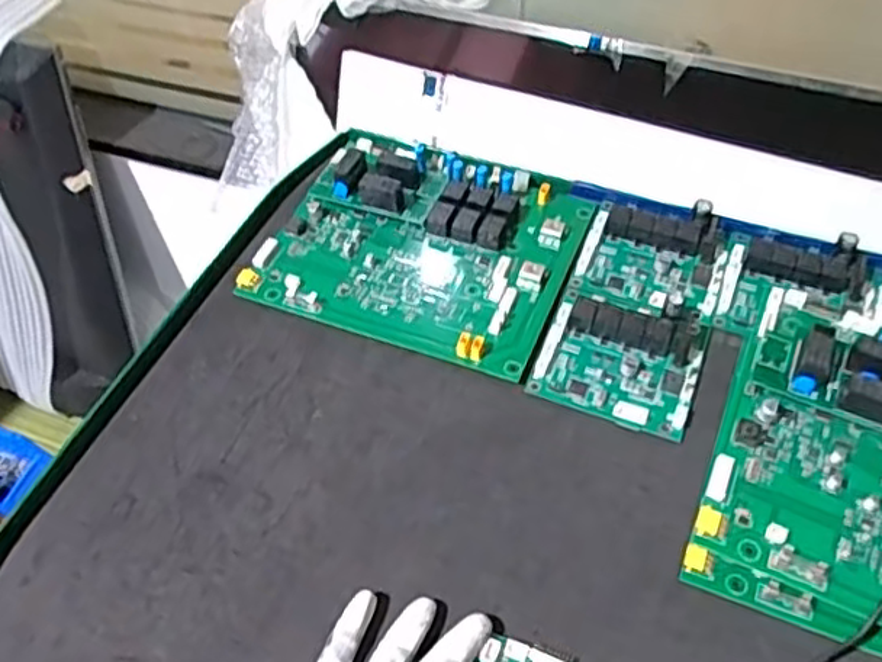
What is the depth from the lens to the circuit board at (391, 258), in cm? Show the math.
Opposite edges: (262, 242), (543, 329)
Actual size across the view: about 20.4 cm
Size in the image = sqrt((543 - 262)^2 + (329 - 242)^2) = 294 px
Focal length: about 810 px
Distance from the camera = focal length * actual size / size in the image = 810 * 20.4 / 294 = 56.2 cm
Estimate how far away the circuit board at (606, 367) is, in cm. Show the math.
Opposite edges: (544, 339), (697, 383)
Actual size across the view: about 9.8 cm
Size in the image = sqrt((697 - 544)^2 + (383 - 339)^2) = 159 px
Distance from the camera = focal length * actual size / size in the image = 810 * 9.8 / 159 = 49.9 cm
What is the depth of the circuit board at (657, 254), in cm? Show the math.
Opposite edges: (581, 249), (719, 281)
Actual size across the view: about 9.5 cm
Size in the image = sqrt((719 - 581)^2 + (281 - 249)^2) = 142 px
Distance from the camera = focal length * actual size / size in the image = 810 * 9.5 / 142 = 54.2 cm
